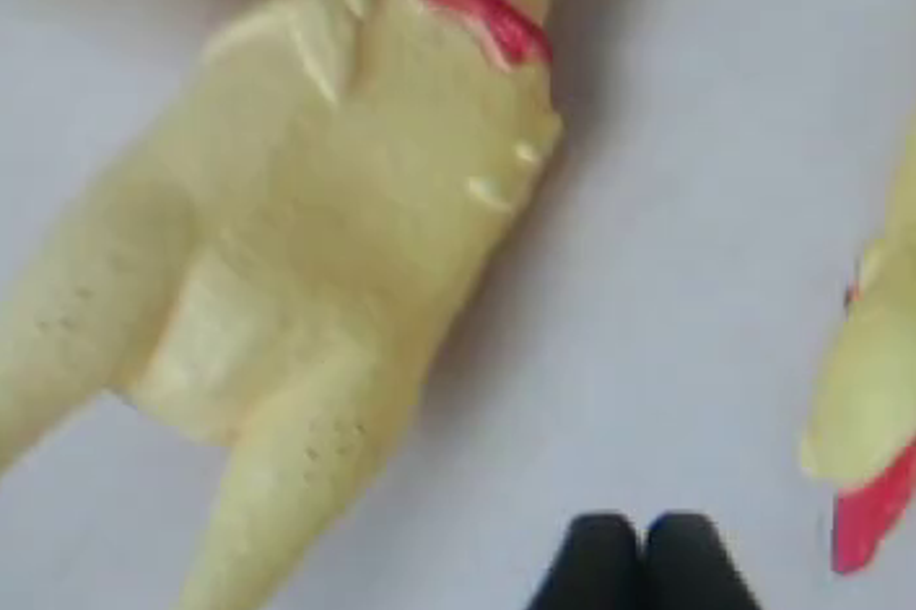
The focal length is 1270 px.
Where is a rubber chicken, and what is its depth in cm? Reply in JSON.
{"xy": [263, 276], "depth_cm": 28.0}
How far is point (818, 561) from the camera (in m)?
0.31
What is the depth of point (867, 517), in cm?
26.8
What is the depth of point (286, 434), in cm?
28.5
